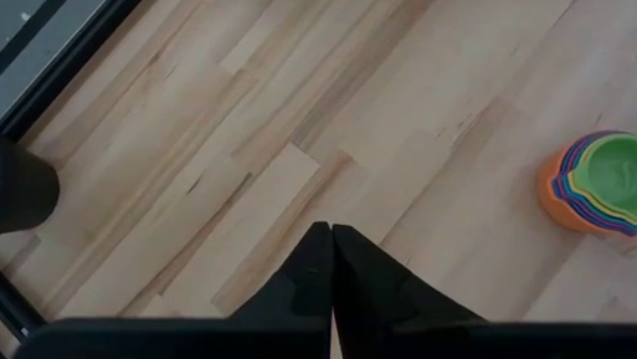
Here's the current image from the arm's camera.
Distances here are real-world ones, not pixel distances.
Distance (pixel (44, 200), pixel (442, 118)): 16.4 inches
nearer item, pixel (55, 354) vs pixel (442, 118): pixel (55, 354)
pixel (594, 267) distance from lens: 14.7 inches
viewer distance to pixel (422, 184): 15.7 inches
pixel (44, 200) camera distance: 15.8 inches
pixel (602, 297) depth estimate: 14.6 inches
